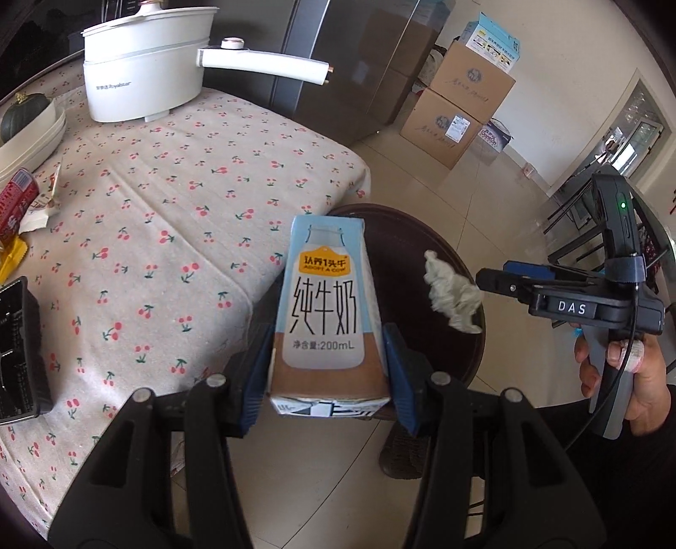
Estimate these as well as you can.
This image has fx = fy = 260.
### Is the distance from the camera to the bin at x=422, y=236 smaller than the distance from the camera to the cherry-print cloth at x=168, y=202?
No

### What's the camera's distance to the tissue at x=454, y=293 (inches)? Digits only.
9.7

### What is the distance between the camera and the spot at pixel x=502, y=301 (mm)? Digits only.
768

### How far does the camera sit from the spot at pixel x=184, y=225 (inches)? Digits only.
7.9

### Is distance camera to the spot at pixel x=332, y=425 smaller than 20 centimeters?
No

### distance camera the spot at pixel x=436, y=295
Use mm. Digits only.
254

